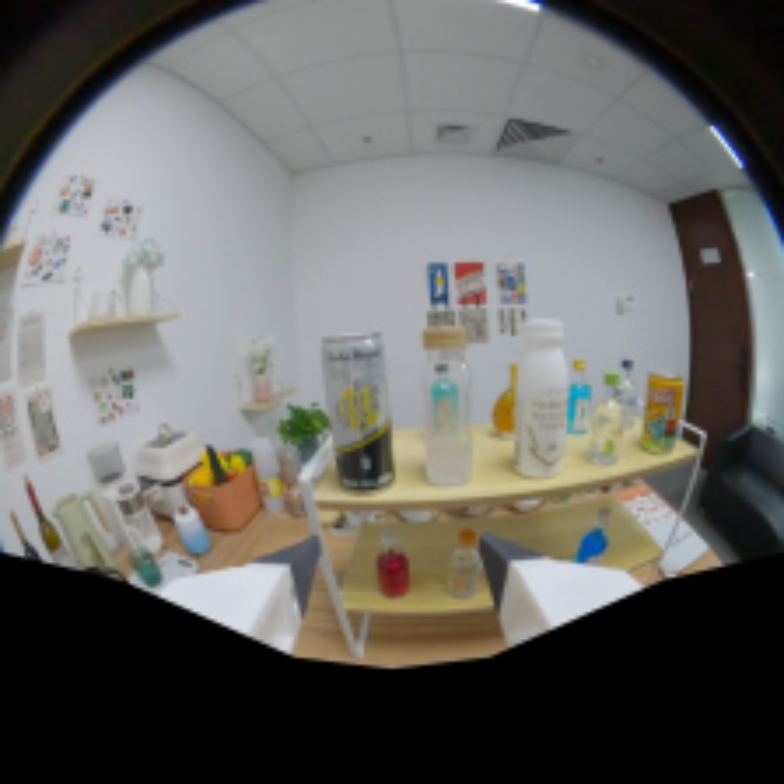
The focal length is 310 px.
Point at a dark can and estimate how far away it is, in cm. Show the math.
Position in the image: (358, 414)
Endpoints: (331, 415), (387, 409)
Span in pixels = √((387 − 331)² + (415 − 409)²) = 56 px
Physical span ≈ 4.8 cm
Distance from the camera = focal length × physical span ÷ span in pixels = 310 × 4.8 ÷ 56 = 26.6 cm
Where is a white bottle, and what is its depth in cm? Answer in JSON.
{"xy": [540, 400], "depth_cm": 24.7}
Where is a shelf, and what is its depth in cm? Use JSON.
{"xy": [526, 477], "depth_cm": 27.2}
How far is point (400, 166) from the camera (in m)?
1.785
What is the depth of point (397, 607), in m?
0.305
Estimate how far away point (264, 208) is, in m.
1.512
